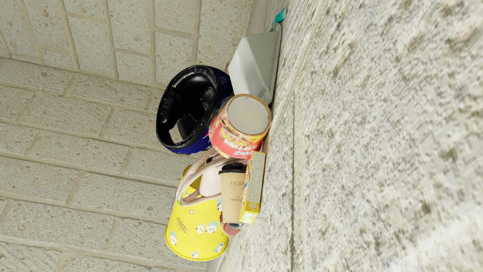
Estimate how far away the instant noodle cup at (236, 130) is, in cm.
80.2
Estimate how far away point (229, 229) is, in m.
0.970
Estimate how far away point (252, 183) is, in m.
0.745
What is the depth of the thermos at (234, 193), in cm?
85.2
